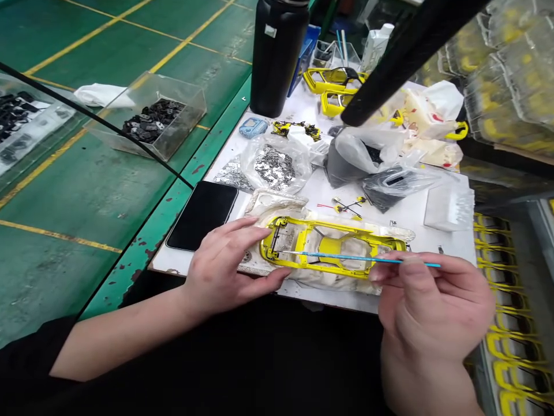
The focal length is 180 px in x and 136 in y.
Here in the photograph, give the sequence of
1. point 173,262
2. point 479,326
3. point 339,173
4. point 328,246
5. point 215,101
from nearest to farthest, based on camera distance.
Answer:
point 479,326 < point 173,262 < point 328,246 < point 339,173 < point 215,101

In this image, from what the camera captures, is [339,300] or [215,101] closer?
[339,300]

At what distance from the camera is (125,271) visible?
10.83 inches

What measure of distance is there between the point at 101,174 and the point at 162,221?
165mm

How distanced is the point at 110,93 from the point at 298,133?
40.0 cm

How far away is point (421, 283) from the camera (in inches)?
6.24

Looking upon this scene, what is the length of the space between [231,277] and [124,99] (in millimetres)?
511

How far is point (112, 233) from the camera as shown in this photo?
0.961ft

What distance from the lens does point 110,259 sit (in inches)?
11.06

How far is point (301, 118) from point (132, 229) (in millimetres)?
489

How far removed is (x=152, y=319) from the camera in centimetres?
20.6

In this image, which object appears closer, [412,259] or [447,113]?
[412,259]

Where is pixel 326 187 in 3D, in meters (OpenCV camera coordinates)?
(0.104, -0.057, 0.389)

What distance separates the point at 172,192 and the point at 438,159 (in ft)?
1.98

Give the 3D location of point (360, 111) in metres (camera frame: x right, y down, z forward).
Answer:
(0.091, -0.140, 0.202)

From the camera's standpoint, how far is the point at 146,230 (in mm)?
303

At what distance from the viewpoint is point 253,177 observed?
33.1 centimetres

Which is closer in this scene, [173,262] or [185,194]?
[173,262]

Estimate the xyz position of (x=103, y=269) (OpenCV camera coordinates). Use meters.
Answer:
(-0.268, 0.126, 0.275)

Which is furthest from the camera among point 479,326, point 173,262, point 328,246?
point 328,246

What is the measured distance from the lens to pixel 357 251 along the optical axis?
0.33 metres

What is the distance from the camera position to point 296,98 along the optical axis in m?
0.49

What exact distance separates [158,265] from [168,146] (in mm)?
283
